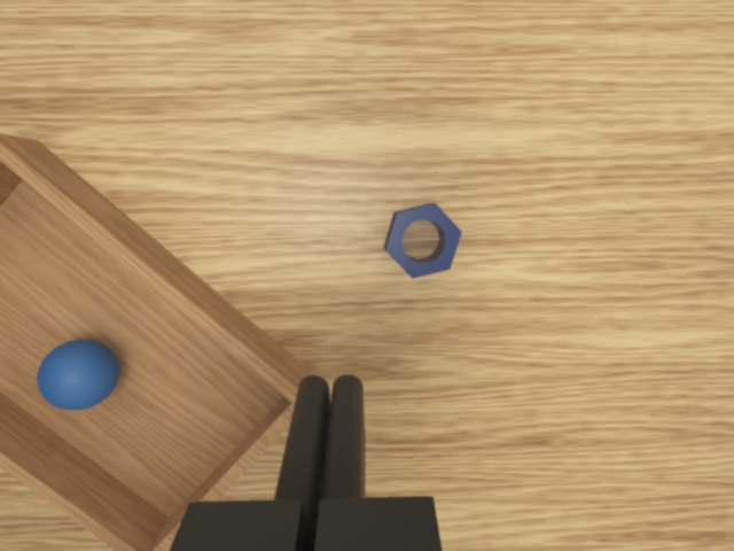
the spot at (422, 394) distance to camera: 285 mm
the tray at pixel (168, 363) distance to camera: 273 mm
the nut at pixel (443, 246) distance to camera: 253 mm
the ball at pixel (78, 374) distance to camera: 235 mm
the spot at (399, 40) distance to camera: 250 mm
